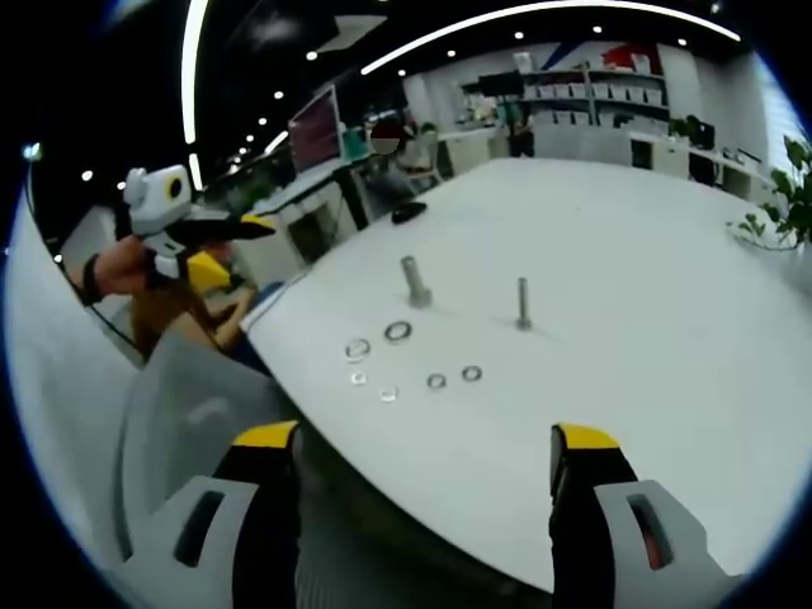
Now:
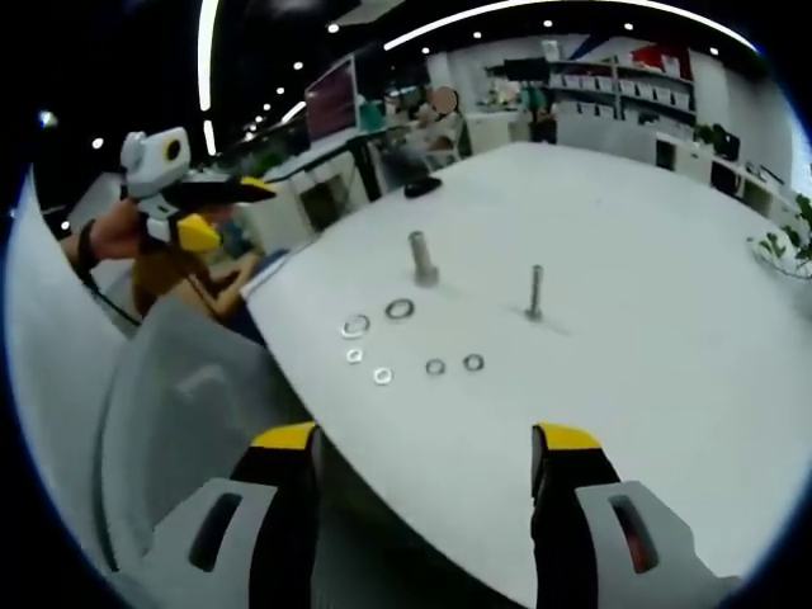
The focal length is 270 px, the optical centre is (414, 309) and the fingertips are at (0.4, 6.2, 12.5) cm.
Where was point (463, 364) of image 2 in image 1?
[462, 376]
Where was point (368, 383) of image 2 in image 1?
[374, 402]
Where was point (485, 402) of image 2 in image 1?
[486, 409]
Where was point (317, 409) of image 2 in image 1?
[328, 430]
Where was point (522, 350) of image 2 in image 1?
[516, 358]
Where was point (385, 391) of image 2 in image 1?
[391, 408]
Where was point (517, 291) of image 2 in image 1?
[505, 304]
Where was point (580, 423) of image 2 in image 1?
[593, 423]
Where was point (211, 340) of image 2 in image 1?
[217, 371]
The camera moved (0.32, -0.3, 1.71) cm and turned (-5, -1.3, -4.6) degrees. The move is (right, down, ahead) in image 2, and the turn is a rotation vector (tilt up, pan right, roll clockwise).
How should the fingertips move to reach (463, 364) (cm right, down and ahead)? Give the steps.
Match in image 1: (462, 376)
Lens distortion: small
Without the rotation = (462, 376) rotated by (5, 1.3, 4.6) degrees = (463, 355)
Shift in y = 355 − 364 = -9 px, too small to triangulate
Estimated depth ≈ 23.4 cm
Right of the camera ≈ 4.4 cm
Down from the camera ≈ 4.9 cm
Offset = (right, down, depth) − fingertips = (4.4, 4.9, 23.4) − (0.4, 6.2, 12.5) = (4.0, -1.3, 10.9) cm
Between the fingers? no
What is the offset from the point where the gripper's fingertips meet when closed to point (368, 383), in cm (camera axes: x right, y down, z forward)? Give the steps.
Match in image 1: (374, 402)
Lens distortion: too large to triangulate
Estimated depth ≈ 24.1 cm
Right of the camera ≈ -4.3 cm
Down from the camera ≈ 6.9 cm
Offset = (right, down, depth) − fingertips = (-4.3, 6.9, 24.1) − (0.4, 6.2, 12.5) = (-4.7, 0.7, 11.6) cm
Between the fingers? no
